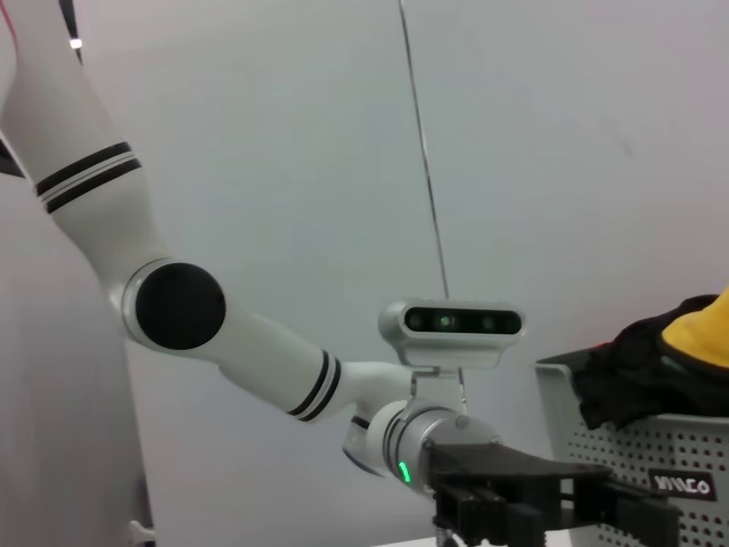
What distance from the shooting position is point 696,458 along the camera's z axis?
52.1cm

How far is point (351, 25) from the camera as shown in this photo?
844mm

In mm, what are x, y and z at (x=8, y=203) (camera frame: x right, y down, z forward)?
(-1122, -222, 2149)

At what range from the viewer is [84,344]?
217.0 cm

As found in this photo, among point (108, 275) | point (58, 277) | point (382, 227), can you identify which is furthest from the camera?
point (58, 277)

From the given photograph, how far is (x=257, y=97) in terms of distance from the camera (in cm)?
84.3

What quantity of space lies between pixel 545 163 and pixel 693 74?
209mm

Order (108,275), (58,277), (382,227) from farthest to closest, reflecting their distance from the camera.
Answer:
(58,277) → (382,227) → (108,275)

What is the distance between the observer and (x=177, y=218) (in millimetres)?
838

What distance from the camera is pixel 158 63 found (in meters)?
0.846

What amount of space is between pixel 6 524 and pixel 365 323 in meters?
1.723

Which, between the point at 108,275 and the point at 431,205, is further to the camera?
the point at 431,205

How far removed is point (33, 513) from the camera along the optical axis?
2074 mm

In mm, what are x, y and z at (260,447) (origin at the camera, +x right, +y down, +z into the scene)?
(-134, 206, 828)

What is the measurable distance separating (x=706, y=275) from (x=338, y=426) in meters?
0.486

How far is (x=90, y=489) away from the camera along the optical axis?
2167 millimetres

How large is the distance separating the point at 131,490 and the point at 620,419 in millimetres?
2005

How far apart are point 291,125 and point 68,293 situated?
158.8cm

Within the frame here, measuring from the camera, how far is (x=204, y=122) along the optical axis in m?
0.843

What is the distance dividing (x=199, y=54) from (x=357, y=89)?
0.196 metres

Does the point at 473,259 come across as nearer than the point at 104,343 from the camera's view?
Yes

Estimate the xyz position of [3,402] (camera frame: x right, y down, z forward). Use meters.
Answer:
(-1.087, 0.377, 2.057)

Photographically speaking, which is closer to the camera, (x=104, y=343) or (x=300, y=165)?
(x=300, y=165)
